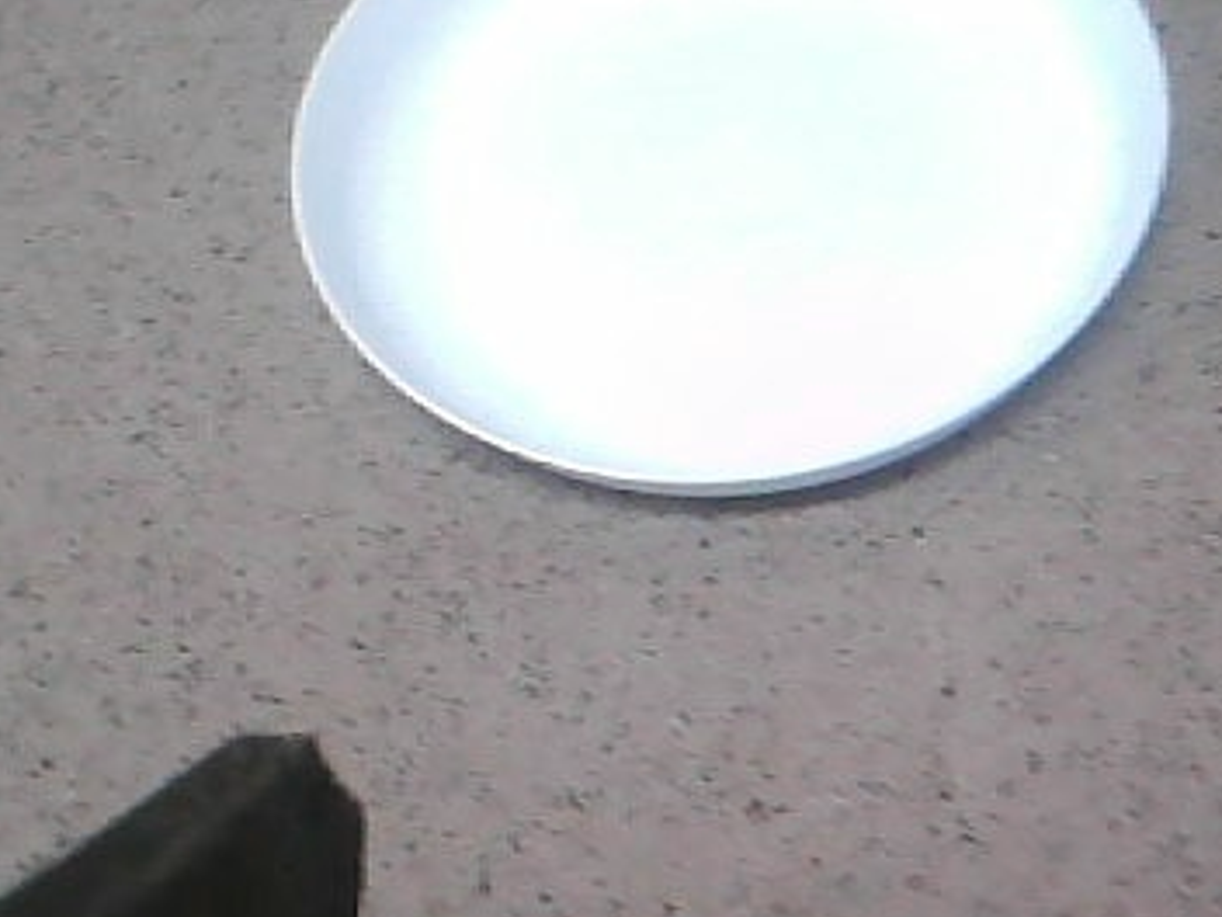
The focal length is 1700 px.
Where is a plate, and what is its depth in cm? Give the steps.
Pixel: (737, 144)
Endpoints: (293, 156), (1168, 156)
Size in pixels = 1168 - 293 = 875 px
Real size ≈ 18.3 cm
Depth = focal length × real size / size in pixels = 1700 × 18.3 / 875 = 35.6 cm
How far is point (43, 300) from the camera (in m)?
0.37
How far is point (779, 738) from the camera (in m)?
0.30
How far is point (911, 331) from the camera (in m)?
0.35
